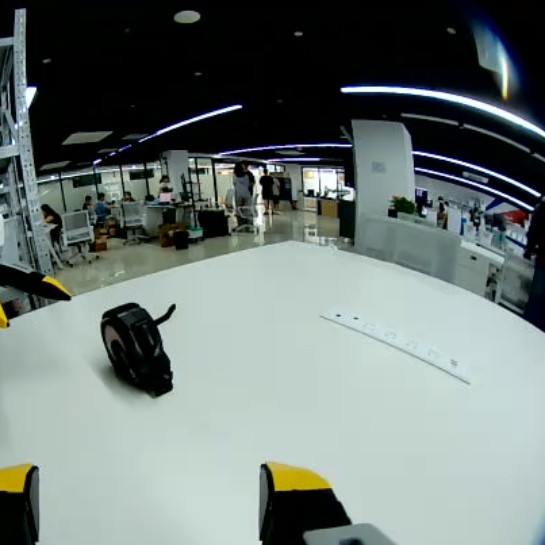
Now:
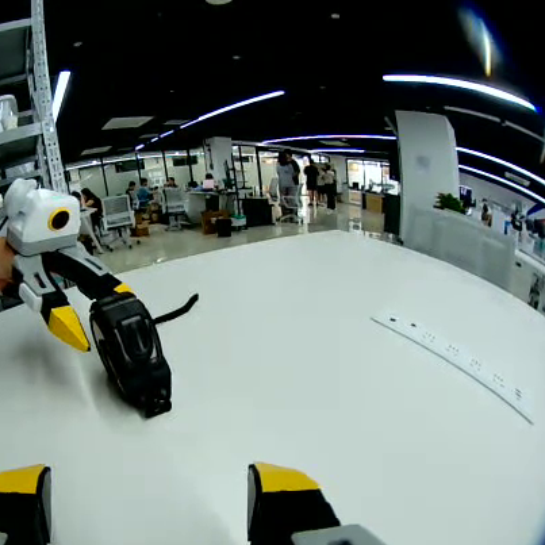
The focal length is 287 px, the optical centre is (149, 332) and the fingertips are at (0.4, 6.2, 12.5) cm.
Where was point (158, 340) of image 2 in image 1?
[160, 336]
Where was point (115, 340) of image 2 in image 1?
[129, 338]
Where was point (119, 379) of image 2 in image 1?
[131, 368]
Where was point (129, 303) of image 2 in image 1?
[137, 311]
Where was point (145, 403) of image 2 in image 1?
[153, 386]
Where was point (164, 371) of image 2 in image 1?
[165, 360]
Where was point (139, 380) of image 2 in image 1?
[148, 368]
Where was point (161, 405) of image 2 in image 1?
[165, 386]
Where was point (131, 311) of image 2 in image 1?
[140, 317]
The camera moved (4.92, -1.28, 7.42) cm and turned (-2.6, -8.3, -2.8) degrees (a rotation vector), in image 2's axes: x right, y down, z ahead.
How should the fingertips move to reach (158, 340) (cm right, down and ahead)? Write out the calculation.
Match in image 1: (160, 336)
Lens distortion: small
With the camera's turn undone = (160, 336) rotated by (2.6, 8.3, 2.8) degrees = (202, 324)
Parallax in x = 202 − 158 = 44 px
Pixels from centre = 202 − 149 = 53 px
Depth = (focal length × move right − pixels from centre × move ahead) / parallax = (287 × 4.92 − 53 × 7.42) / 44 = (1412.04 − 393.26) / 44 = 1018.78 / 44 = 23.2 cm
Right of the camera = (x − centre x) × depth / focal length = (158 − 149) × 23.2 / 287 = 0.7 cm
Down from the camera = (y − centre y) × depth / focal length = (340 − 332) × 23.2 / 287 = 0.6 cm
From the fingertips = (right, down, depth) − fingertips = (0.7, 0.6, 23.2) − (0.4, 6.2, 12.5) = (0.3, -5.6, 10.7) cm
Between the fingers? no
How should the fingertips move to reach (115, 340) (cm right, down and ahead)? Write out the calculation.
Match in image 1: (129, 338)
Lens distortion: small
With the camera's turn undone = (129, 338) rotated by (2.6, 8.3, 2.8) degrees = (171, 325)
Parallax in x = 171 − 115 = 56 px
Pixels from centre = 171 − 149 = 22 px
Depth = (focal length × move right − pixels from centre × move ahead) / parallax = (287 × 4.92 − 22 × 7.42) / 56 = (1412.04 − 163.24) / 56 = 1248.8 / 56 = 22.3 cm
Right of the camera = (x − centre x) × depth / focal length = (115 − 149) × 22.3 / 287 = -2.6 cm
Down from the camera = (y − centre y) × depth / focal length = (340 − 332) × 22.3 / 287 = 0.6 cm
From the fingertips = (right, down, depth) − fingertips = (-2.6, 0.6, 22.3) − (0.4, 6.2, 12.5) = (-3.0, -5.6, 9.8) cm
Between the fingers? no
